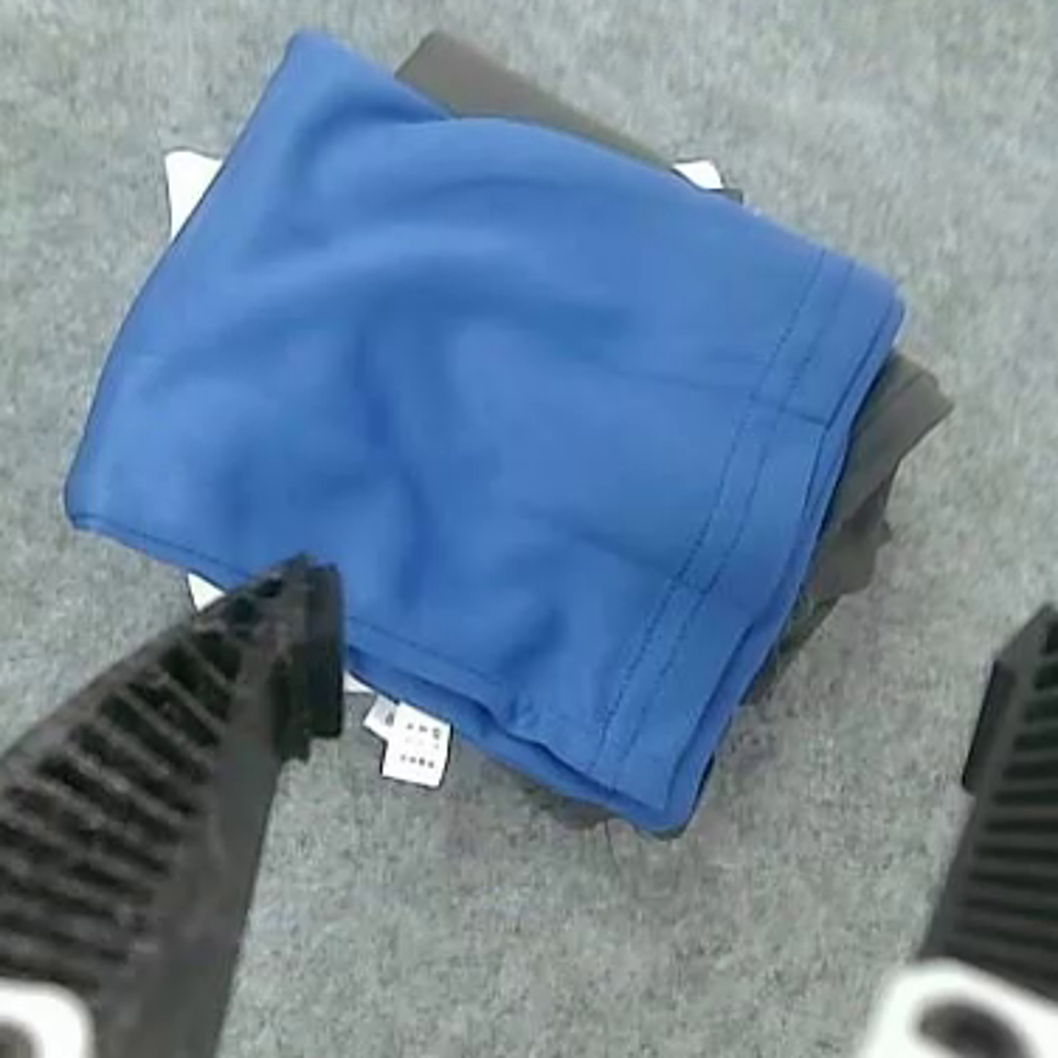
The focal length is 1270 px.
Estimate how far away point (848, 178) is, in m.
0.410
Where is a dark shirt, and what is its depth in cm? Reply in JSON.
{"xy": [896, 431], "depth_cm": 30.9}
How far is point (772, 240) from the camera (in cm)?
30.7
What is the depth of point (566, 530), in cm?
28.6
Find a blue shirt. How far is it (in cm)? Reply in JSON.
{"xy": [496, 412], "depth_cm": 28.5}
